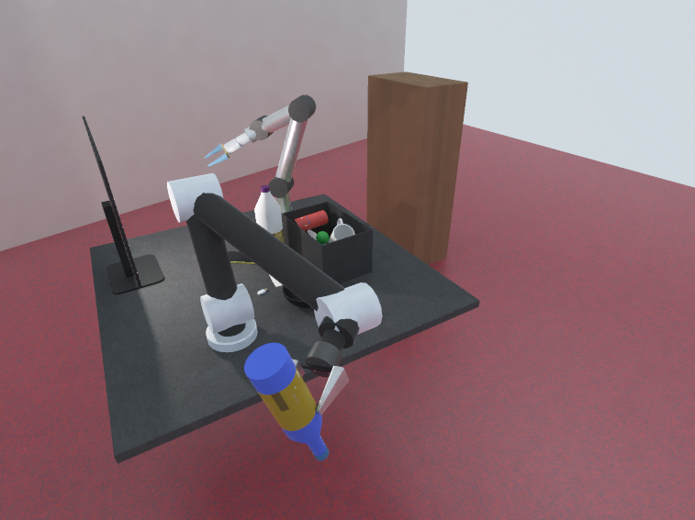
Depth ordering question: pixel x=36, y=451 in front of the bottle seen at x=286, y=395 relative to the camera?
Answer:
nope
Depth ordering question: pixel x=35, y=401 in front of pixel x=291, y=246 relative to the camera?
Answer:
nope
Depth ordering question: pixel x=251, y=307 in front of the can seen at x=312, y=220 relative to the camera?
Answer:
yep
Depth ordering question: pixel x=32, y=478 in front of pixel x=365, y=238 relative to the camera?
Answer:
nope
Length of the straight line joining the bottle seen at x=286, y=395 and the can seen at x=312, y=220 in m?
Answer:
0.93
what is distance of the monitor seen at x=143, y=263 to the camera
Use m.
Answer:
1.57
Check whether the distance from the camera to pixel x=122, y=290 is below 3 meters.
Answer:
yep
If I drew a straight line from pixel x=365, y=238 to the monitor seen at x=143, y=263, how long would it be in m?
Answer:
0.84
